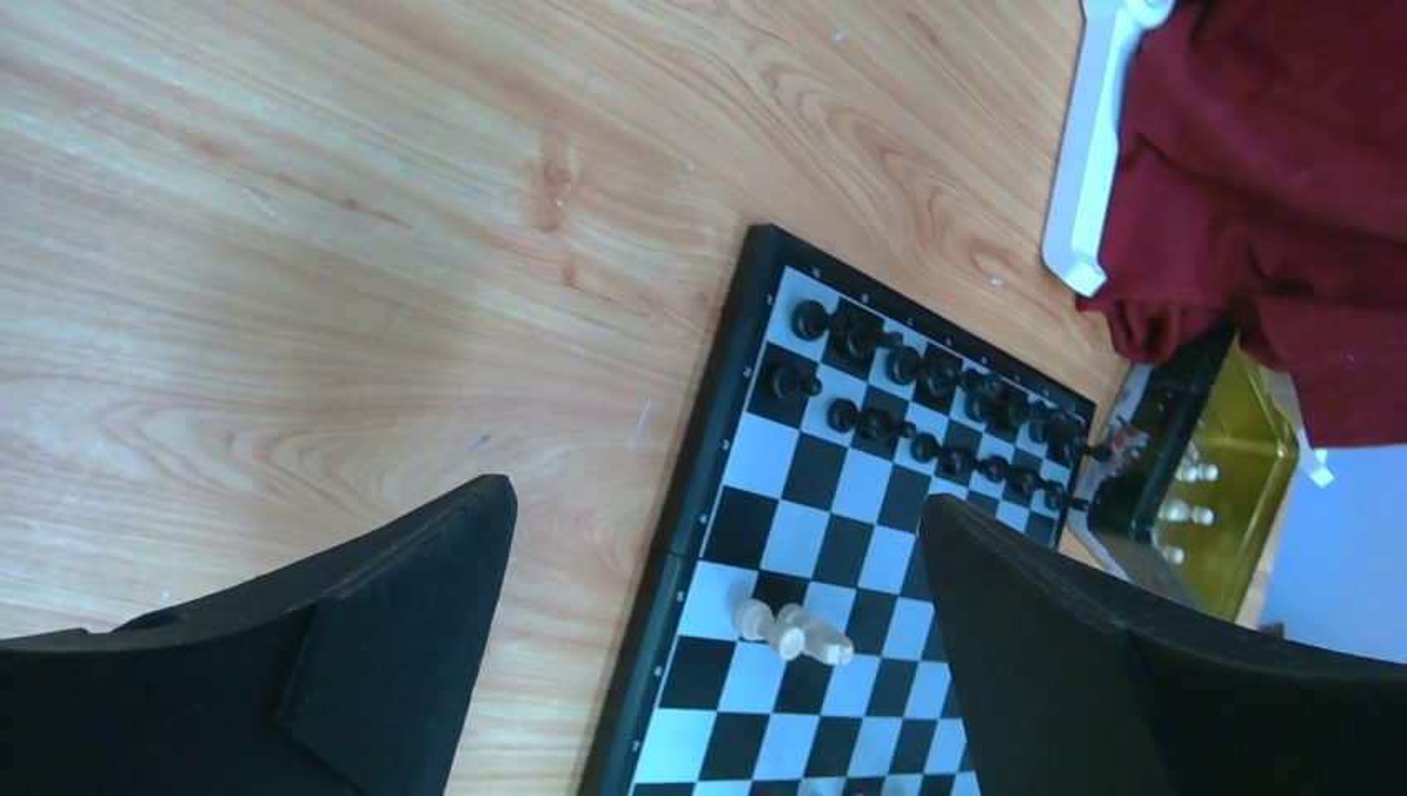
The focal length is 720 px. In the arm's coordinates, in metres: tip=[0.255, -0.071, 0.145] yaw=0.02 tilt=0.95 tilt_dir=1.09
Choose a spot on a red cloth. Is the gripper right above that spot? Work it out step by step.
Red cloth: at (1258, 206)
Spot straight below the gripper: (510, 428)
Error right in the picture: about 0.393 m
Error up in the picture: about 0.116 m
Picture right, in the arm's axes = (cos(yaw), sin(yaw)) = (cos(0.02), sin(0.02)) = (1.000, 0.020)
Picture up, in the arm's axes = (-sin(yaw), cos(yaw)) = (-0.020, 1.000)
Move = error right * picture right + error up * picture up = 0.393 * (1.000, 0.020) + 0.116 * (-0.020, 1.000) = (0.391, 0.124) m
Goal = tip + move = (0.255, -0.071) + (0.391, 0.124) = (0.646, 0.053) m
Length of the move = sqrt(0.391^2 + 0.124^2) = 0.410 m
Lined up (within 0.02 m)? 0.410 >= 0.02, so no
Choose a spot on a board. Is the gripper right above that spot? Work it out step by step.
Board: at (793, 501)
Spot straight below the gripper: (510, 428)
Error right in the picture: about 0.122 m
Error up in the picture: about -0.036 m
Picture right, in the arm's axes = (cos(yaw), sin(yaw)) = (cos(0.02), sin(0.02)) = (1.000, 0.020)
Picture up, in the arm's axes = (-sin(yaw), cos(yaw)) = (-0.020, 1.000)
Move = error right * picture right + error up * picture up = 0.122 * (1.000, 0.020) + (-0.036) * (-0.020, 1.000) = (0.123, -0.034) m
Goal = tip + move = (0.255, -0.071) + (0.123, -0.034) = (0.378, -0.105) m
Length of the move = sqrt(0.123^2 + (-0.034)^2) = 0.128 m
Lined up (within 0.02 m)? 0.128 >= 0.02, so no
